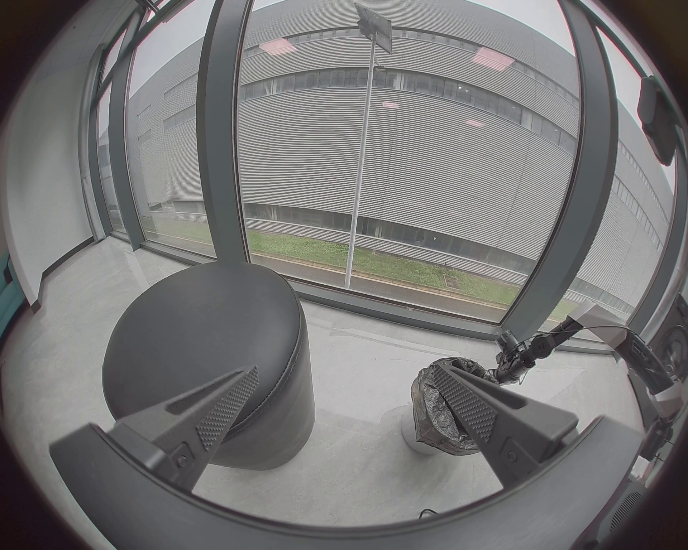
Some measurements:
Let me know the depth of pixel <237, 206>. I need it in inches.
24.2 in
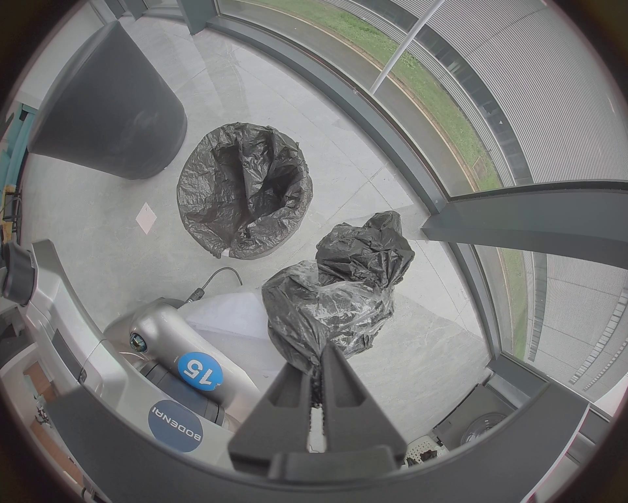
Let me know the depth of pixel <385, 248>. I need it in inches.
3.9 in
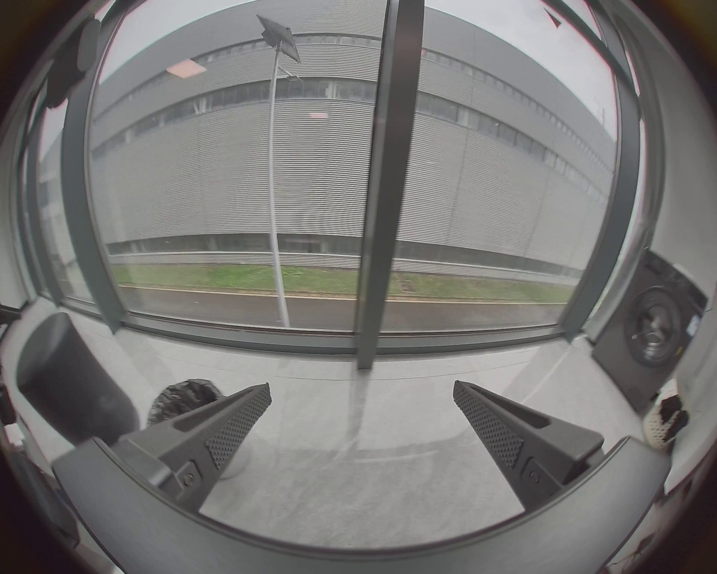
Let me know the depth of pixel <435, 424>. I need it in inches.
21.7 in
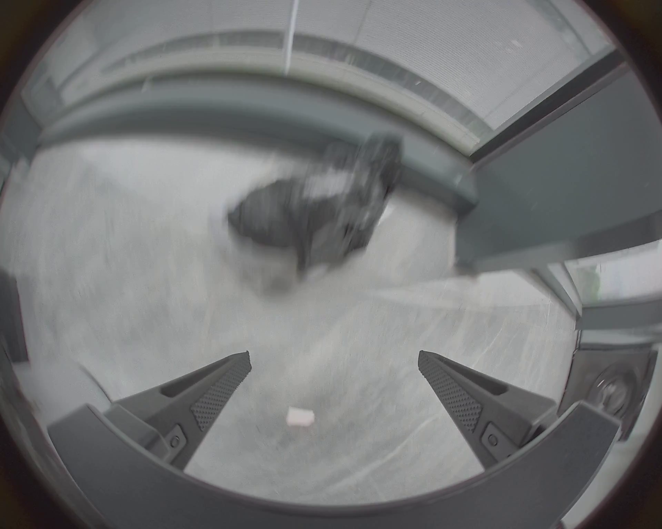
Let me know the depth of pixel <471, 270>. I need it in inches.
8.8 in
